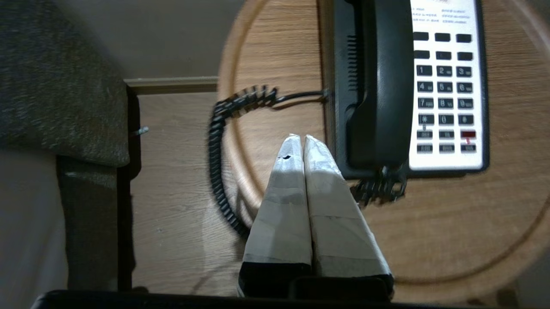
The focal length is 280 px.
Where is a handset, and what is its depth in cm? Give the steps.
Pixel: (379, 125)
Edge pixels: (361, 83), (413, 87)
Size in the image = √((413 − 361)² + (87 − 83)²) = 52 px
Real size ≈ 4.0 cm
Distance from the camera = focal length × real size / size in the image = 280 × 4.0 / 52 = 21.5 cm
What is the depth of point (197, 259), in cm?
80.4
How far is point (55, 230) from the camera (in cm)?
44.8
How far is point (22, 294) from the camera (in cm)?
37.4
